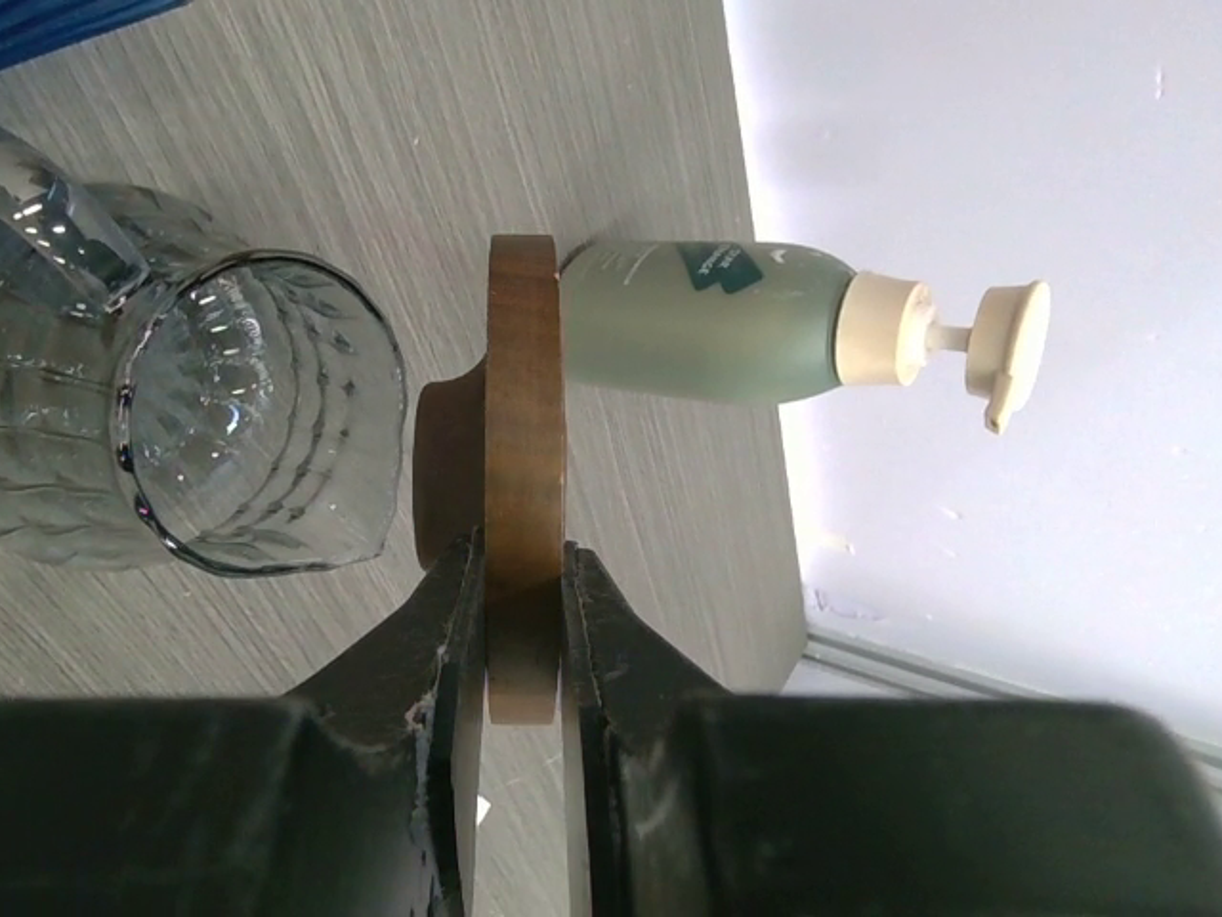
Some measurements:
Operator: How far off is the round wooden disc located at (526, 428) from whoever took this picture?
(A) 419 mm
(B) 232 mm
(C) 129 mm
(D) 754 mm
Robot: (C)
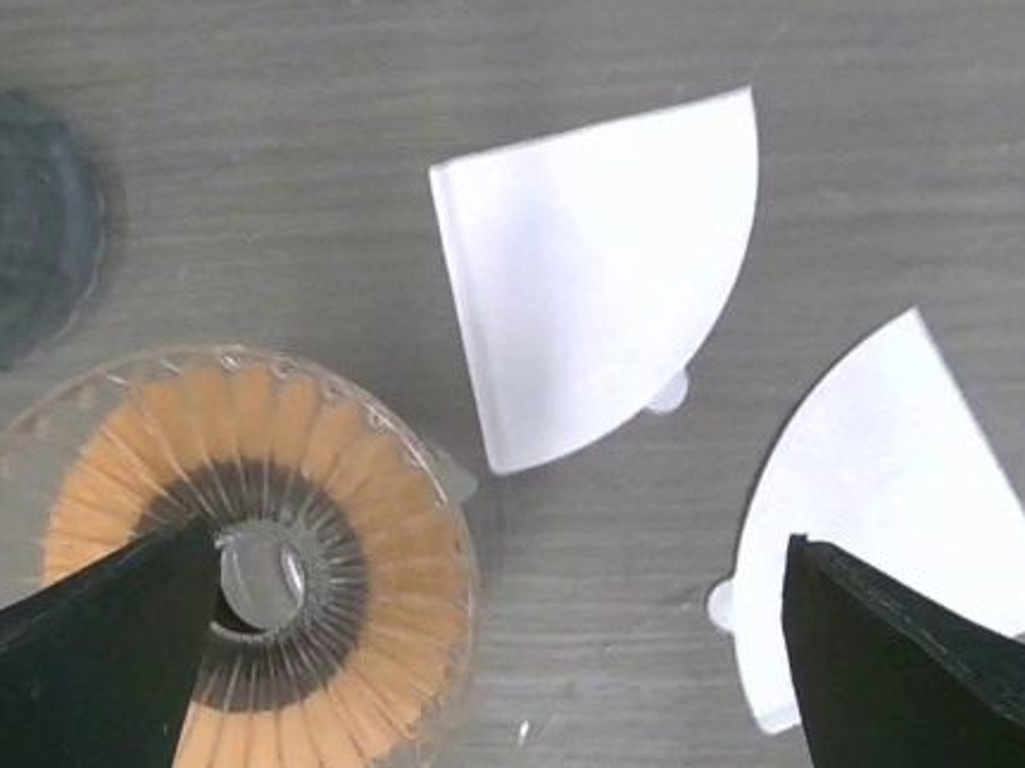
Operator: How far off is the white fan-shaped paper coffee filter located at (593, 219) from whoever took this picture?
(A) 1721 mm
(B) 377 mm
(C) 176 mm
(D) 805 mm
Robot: (B)
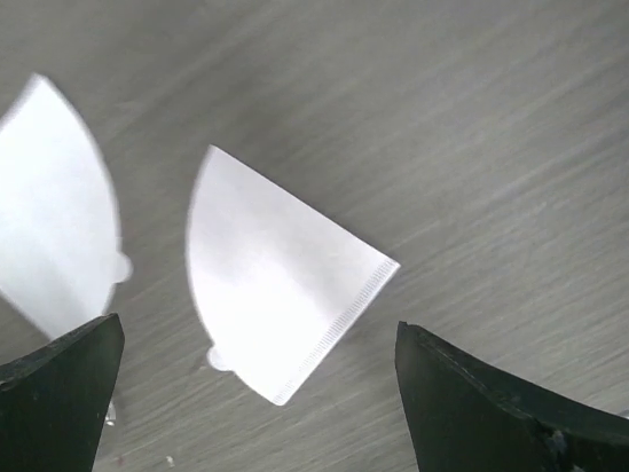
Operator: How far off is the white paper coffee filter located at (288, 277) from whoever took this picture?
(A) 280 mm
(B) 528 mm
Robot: (A)
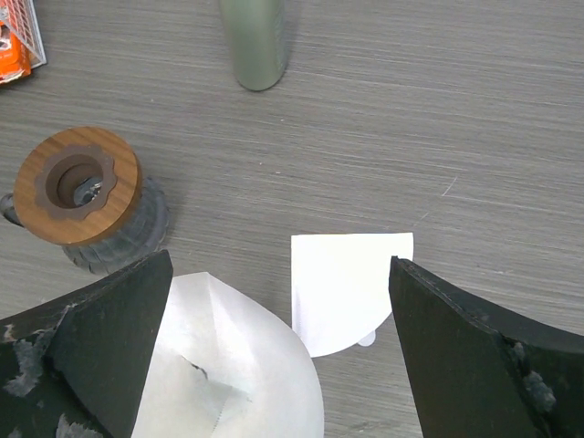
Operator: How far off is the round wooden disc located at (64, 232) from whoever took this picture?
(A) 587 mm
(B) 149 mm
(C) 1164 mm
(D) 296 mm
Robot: (D)
